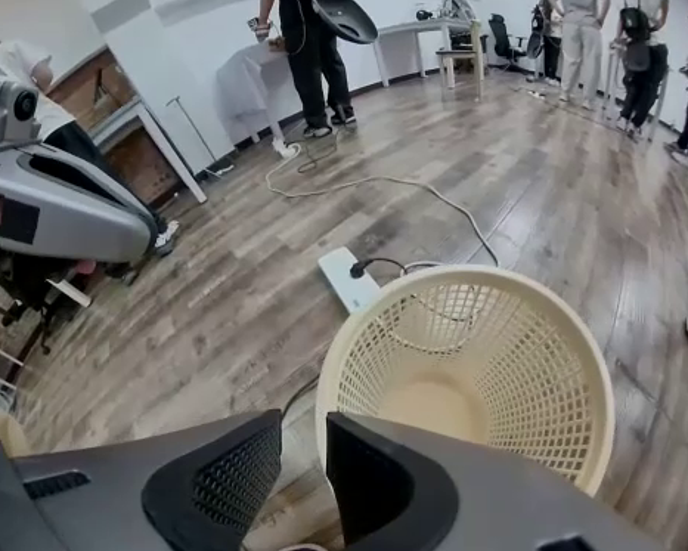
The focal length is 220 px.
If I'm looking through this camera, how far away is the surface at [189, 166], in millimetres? 1480mm.
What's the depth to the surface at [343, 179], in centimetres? 97.6cm.
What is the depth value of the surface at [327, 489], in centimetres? 29.0cm.
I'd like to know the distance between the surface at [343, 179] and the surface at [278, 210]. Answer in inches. 12.6in.
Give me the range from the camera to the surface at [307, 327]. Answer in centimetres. 52.3cm.
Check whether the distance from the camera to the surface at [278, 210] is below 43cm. Nope.
